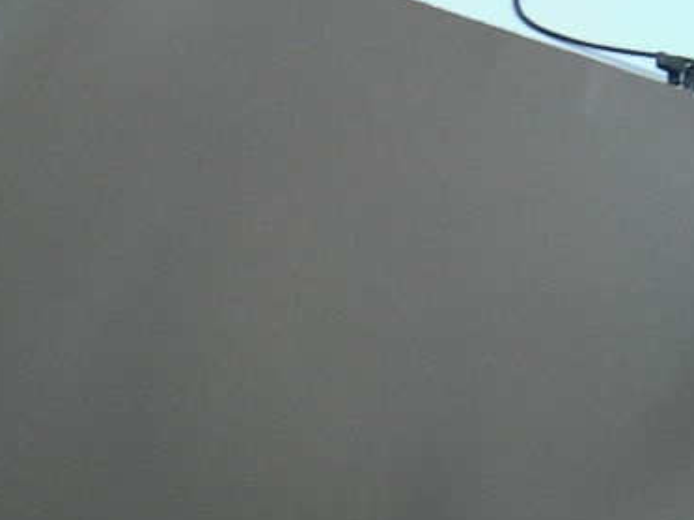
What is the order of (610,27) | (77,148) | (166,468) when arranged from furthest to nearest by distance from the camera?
1. (610,27)
2. (77,148)
3. (166,468)

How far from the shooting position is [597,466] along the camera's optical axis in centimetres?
24.5

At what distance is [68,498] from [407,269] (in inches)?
4.79

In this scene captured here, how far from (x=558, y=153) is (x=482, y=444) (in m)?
0.13

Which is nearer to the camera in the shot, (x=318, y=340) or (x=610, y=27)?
(x=318, y=340)

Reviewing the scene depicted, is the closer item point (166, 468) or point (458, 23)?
point (166, 468)

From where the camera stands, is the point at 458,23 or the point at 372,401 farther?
the point at 458,23

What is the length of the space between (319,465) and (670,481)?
10.3 cm

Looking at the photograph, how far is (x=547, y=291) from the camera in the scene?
0.926 feet

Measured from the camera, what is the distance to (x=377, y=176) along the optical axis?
30.6 centimetres

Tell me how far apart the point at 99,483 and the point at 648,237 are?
196mm

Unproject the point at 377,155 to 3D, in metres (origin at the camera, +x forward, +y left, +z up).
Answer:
(0.312, -0.011, 0.037)

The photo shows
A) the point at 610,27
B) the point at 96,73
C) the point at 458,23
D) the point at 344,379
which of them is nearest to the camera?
the point at 344,379

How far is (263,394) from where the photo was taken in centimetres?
25.1

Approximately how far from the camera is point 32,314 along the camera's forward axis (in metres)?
0.26

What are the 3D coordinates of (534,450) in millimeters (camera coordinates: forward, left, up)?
(247, -55, -56)

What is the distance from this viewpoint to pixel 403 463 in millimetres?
241

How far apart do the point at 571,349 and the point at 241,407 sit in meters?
0.10

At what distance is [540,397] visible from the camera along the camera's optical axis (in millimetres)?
258

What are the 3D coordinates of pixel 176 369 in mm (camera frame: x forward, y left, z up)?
(254, 49, -32)

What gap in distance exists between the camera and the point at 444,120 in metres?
0.33

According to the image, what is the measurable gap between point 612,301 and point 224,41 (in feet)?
0.57

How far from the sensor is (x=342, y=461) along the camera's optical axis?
24.0 centimetres
